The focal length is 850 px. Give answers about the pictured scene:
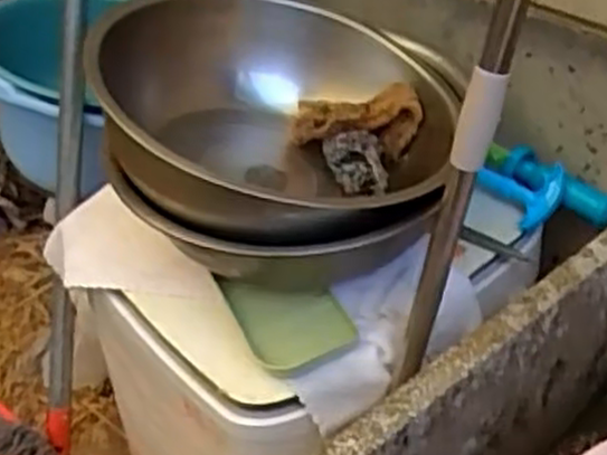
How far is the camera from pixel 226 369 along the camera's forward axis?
2.562ft

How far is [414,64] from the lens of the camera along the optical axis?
908 millimetres

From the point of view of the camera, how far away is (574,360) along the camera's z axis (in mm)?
782

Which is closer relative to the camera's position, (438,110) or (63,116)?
(438,110)

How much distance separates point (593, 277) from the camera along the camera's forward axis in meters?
0.728

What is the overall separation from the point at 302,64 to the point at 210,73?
10.0 centimetres

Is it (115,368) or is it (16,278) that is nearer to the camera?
(115,368)

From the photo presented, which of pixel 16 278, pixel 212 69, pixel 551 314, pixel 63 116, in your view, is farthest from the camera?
pixel 16 278

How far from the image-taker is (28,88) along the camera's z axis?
1039 mm

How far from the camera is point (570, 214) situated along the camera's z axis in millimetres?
855

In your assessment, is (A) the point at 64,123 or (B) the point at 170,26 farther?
(A) the point at 64,123

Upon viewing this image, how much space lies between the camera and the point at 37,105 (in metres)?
1.042

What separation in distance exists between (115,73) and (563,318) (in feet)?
1.631

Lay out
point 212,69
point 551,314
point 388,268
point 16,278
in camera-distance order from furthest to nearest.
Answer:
point 16,278 → point 212,69 → point 388,268 → point 551,314

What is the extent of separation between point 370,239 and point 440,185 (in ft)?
0.258

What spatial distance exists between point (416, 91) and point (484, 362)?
1.082 feet

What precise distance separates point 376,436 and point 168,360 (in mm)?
286

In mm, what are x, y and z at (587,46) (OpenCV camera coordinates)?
(273, -174, 793)

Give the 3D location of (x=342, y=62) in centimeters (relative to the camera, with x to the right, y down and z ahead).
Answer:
(4.3, -18.2, 92.6)

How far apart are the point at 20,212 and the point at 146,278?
1184 millimetres

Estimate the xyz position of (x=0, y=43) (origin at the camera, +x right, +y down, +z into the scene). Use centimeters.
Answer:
(-37.7, -23.1, 107.5)

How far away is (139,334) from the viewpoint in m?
0.871

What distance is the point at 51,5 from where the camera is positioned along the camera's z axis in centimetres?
118.9
